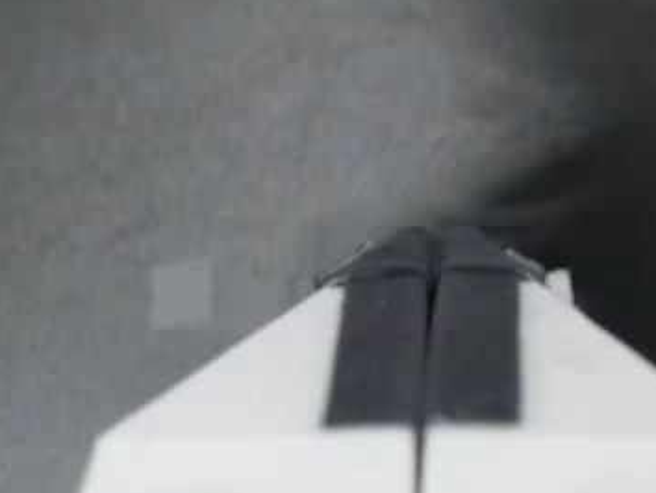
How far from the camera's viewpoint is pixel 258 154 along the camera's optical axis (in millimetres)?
374

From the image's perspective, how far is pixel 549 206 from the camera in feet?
1.112

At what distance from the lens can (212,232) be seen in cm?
36.3

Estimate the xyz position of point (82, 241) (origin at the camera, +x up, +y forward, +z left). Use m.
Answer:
(0.001, 0.373, 0.076)

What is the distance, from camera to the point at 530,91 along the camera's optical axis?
1.186ft

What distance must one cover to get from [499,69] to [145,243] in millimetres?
122

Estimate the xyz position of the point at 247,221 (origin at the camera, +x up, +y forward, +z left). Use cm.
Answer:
(0.8, 36.2, 2.4)

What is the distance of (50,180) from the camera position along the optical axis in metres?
0.389

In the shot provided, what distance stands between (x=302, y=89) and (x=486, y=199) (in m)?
0.076

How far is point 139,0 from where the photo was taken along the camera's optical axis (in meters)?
0.422

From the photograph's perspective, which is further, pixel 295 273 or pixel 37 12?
pixel 37 12

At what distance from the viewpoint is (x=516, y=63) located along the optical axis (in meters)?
0.369

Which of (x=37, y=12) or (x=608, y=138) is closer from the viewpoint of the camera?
(x=608, y=138)

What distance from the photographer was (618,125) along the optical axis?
34.8cm

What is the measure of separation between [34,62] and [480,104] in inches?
6.28

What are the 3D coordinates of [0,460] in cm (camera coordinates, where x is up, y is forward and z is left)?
(-6.0, 33.9, 9.2)

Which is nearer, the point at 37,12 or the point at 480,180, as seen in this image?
the point at 480,180

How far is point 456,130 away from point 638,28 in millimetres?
66

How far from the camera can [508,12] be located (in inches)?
14.98

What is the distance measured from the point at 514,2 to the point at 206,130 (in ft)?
0.353

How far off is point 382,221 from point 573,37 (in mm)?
86
